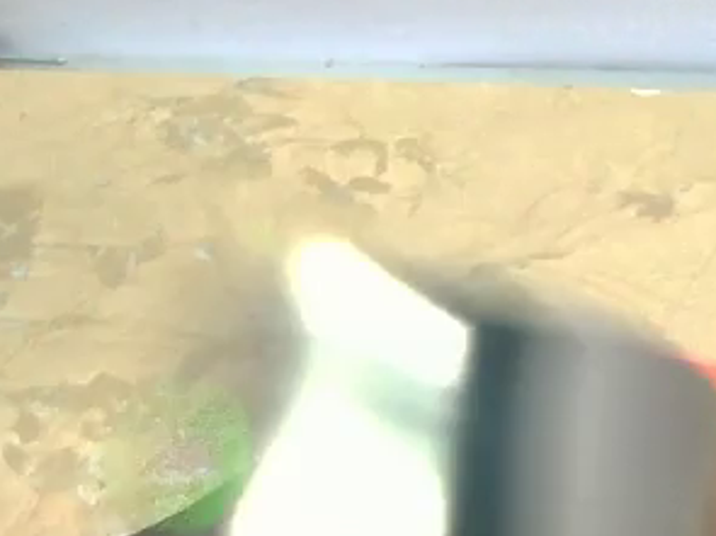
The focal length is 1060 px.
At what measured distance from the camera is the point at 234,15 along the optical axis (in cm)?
53.9

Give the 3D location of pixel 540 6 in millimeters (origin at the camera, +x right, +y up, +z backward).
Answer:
(85, 121, -490)

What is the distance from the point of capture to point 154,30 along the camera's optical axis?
558 mm

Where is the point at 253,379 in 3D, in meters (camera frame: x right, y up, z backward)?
(-0.037, -0.042, -0.406)

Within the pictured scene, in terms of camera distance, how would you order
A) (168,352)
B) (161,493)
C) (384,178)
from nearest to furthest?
(161,493), (168,352), (384,178)

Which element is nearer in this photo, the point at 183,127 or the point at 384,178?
the point at 384,178

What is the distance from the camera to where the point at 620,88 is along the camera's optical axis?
0.467m

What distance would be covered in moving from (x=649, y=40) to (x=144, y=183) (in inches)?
9.30

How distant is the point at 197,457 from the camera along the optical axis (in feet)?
1.277

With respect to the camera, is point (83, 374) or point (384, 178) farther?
point (384, 178)

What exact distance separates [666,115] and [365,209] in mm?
137

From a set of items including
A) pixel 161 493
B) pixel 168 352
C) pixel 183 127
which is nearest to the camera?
pixel 161 493

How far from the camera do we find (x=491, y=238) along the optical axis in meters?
0.427

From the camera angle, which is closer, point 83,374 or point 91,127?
point 83,374

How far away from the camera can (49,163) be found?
508 millimetres

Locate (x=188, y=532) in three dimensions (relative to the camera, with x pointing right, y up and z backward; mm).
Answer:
(-16, -26, -106)

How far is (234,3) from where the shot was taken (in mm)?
535

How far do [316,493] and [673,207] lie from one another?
0.320 metres

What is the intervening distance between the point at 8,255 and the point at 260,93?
130 millimetres

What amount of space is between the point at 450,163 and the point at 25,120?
204 mm

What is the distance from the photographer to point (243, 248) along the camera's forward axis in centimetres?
45.0

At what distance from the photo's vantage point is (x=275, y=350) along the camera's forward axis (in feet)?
1.354

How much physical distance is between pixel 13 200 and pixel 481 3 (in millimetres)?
225
